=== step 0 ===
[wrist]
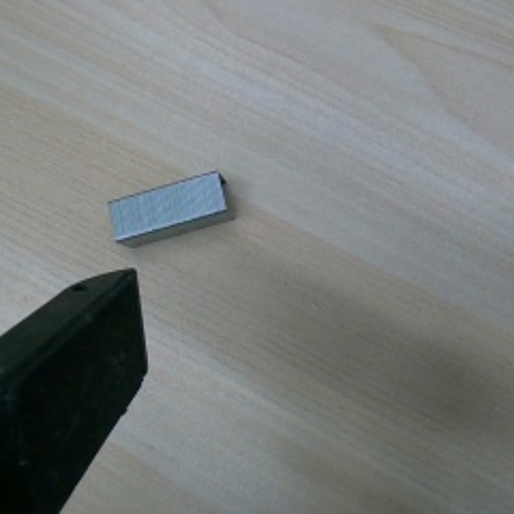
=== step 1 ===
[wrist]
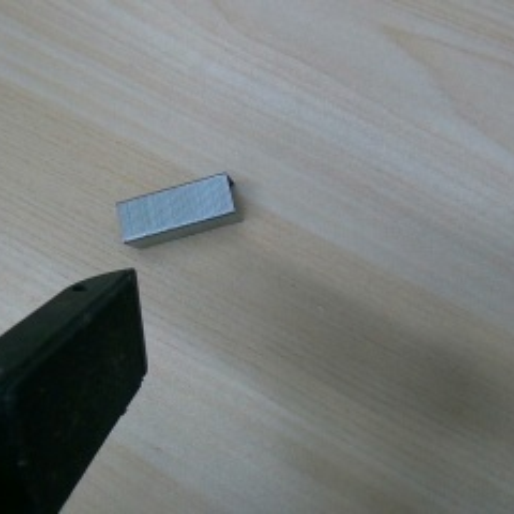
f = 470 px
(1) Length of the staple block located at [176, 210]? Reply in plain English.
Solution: Somewhere around 3.4 cm.
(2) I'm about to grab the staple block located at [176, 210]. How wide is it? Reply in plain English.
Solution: That'd be about 1.4 cm.
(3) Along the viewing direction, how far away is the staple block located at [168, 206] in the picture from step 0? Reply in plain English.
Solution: It's roughly 13.2 cm from the lens.
